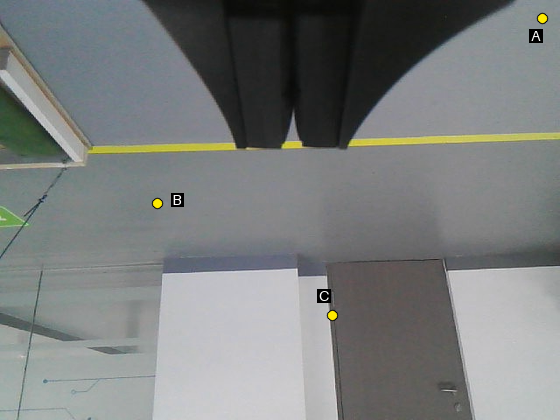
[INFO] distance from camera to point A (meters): 1.24
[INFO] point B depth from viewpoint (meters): 2.22
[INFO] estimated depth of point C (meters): 3.19
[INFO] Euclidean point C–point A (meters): 2.35
